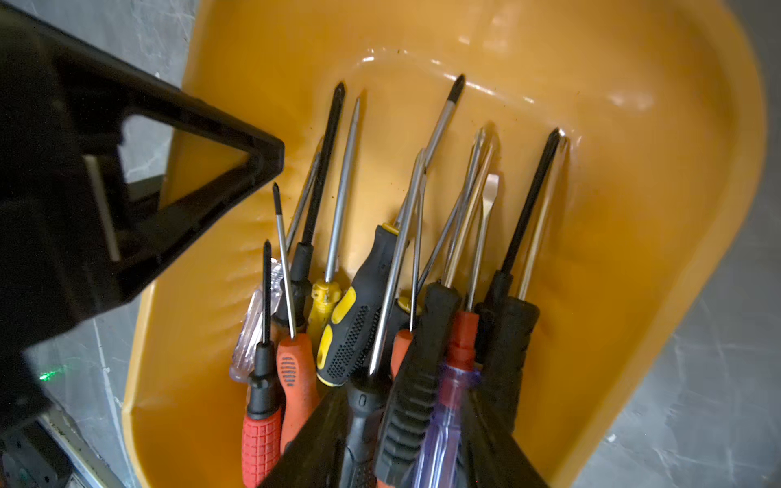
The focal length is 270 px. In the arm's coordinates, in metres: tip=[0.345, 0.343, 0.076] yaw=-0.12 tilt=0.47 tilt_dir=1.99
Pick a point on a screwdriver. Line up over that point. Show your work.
Screwdriver: at (294, 351)
Going straight down, the gripper lands at: (402, 385)
Offset right in the picture ≈ -0.059 m
Offset up in the picture ≈ -0.002 m
Picture right, in the arm's axes = (cos(yaw), sin(yaw)) = (cos(-0.12), sin(-0.12)) = (0.993, -0.120)
Picture up, in the arm's axes = (-sin(yaw), cos(yaw)) = (0.120, 0.993)
Move = offset right × picture right + offset up × picture up = -0.059 × (0.993, -0.120) + (-0.002) × (0.120, 0.993) = (-0.059, 0.005) m
Goal = tip + move = (0.345, 0.343) + (-0.059, 0.005) = (0.286, 0.348) m
Distance to move = √((-0.059)² + 0.005²) = 0.059 m
Lined up before the move (within 0.02 m)? 0.059 ≥ 0.02, so no
